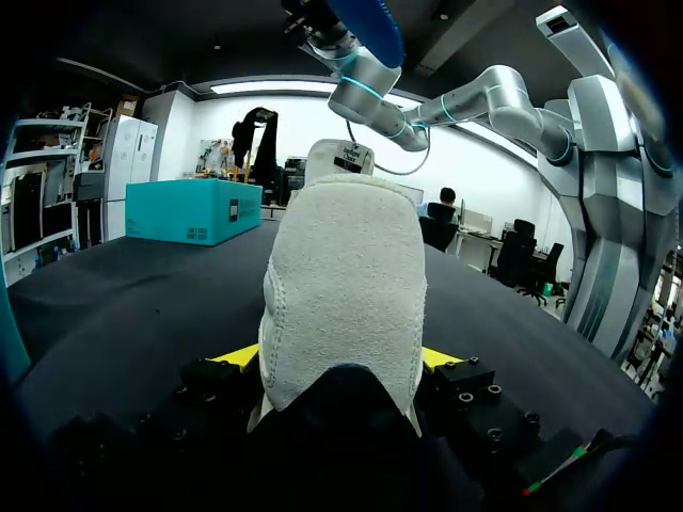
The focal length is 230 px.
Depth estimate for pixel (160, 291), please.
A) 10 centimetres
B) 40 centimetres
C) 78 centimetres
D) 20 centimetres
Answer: D)
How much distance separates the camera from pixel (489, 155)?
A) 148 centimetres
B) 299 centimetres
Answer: B)
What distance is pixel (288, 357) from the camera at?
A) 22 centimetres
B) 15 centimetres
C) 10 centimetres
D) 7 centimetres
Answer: D)
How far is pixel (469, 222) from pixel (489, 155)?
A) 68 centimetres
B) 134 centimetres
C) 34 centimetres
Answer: B)
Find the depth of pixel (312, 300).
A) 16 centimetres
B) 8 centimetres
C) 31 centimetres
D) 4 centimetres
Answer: B)
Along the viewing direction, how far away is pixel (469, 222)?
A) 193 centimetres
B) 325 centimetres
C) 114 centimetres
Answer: B)
